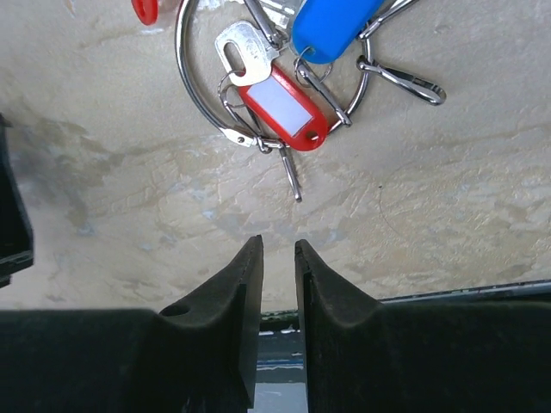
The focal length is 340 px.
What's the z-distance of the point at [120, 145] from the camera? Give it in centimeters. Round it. 19 cm
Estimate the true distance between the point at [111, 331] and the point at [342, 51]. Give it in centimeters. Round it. 13 cm
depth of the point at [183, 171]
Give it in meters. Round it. 0.20 m
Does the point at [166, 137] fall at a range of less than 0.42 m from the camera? yes
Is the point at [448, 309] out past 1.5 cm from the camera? yes
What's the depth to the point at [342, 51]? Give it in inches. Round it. 5 in
